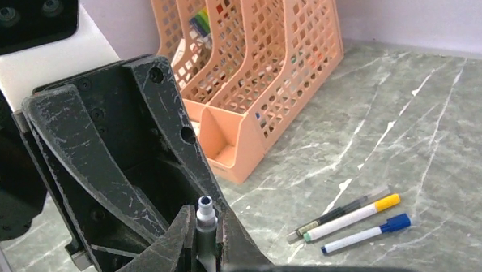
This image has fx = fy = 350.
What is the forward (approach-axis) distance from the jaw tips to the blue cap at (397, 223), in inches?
5.3 in

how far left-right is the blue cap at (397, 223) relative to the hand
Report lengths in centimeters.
right: 20.1 cm

